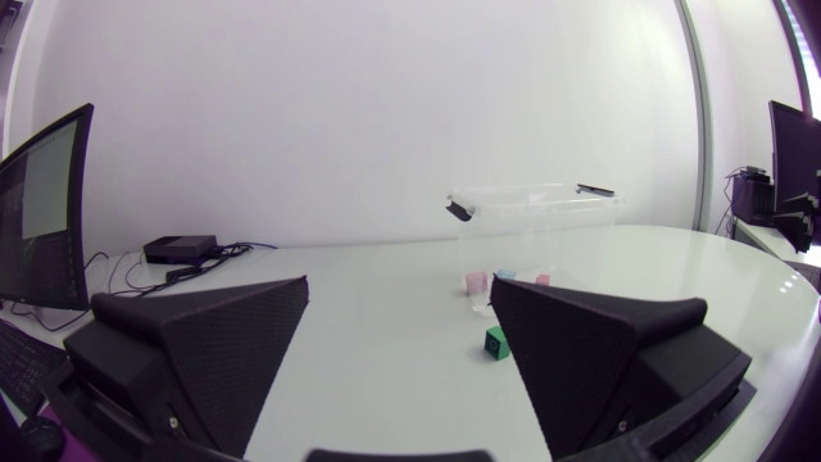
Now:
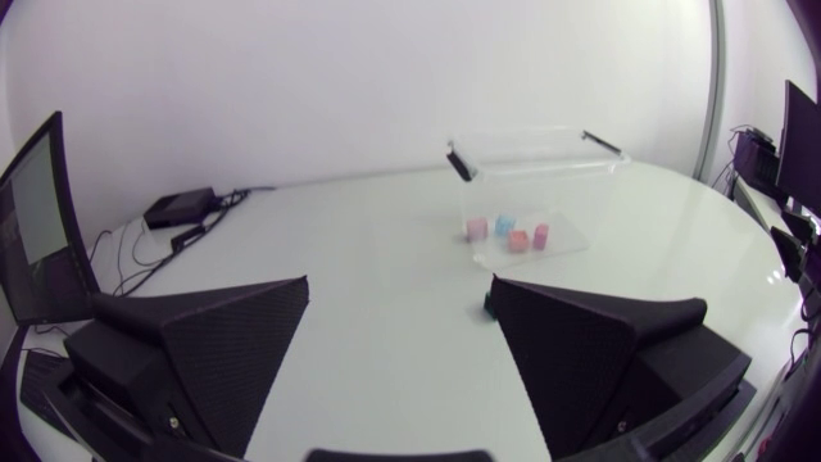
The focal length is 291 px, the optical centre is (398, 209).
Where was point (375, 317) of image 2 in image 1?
[366, 357]
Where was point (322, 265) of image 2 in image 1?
[317, 312]
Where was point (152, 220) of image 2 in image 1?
[150, 253]
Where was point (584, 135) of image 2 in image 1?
[579, 188]
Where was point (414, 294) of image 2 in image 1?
[410, 339]
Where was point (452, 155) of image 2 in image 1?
[451, 206]
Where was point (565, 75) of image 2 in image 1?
[560, 144]
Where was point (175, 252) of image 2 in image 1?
[168, 282]
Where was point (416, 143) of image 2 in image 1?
[418, 212]
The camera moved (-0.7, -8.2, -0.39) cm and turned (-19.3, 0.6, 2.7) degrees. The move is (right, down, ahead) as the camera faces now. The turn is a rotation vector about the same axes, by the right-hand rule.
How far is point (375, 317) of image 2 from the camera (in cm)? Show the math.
In image 1: (366, 357)
Lens distortion: too large to triangulate
Estimated depth ≈ 38.8 cm
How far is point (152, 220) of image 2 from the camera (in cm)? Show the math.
In image 1: (150, 253)
Lens distortion: too large to triangulate
Estimated depth ≈ 64.5 cm
